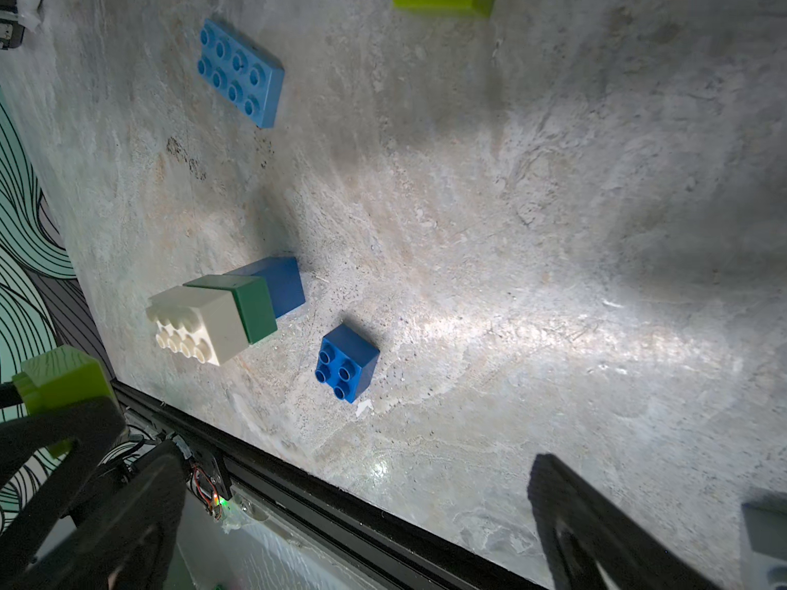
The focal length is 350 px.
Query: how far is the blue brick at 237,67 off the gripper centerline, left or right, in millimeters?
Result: Left 68 millimetres
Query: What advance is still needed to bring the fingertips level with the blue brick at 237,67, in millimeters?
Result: 167 millimetres
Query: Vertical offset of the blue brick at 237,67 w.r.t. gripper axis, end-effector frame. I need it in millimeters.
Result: Up 99 millimetres
